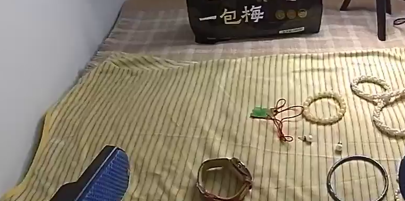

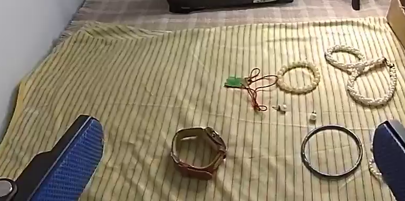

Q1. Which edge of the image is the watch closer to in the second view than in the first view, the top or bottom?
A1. top

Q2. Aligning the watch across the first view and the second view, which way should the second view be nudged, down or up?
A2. down

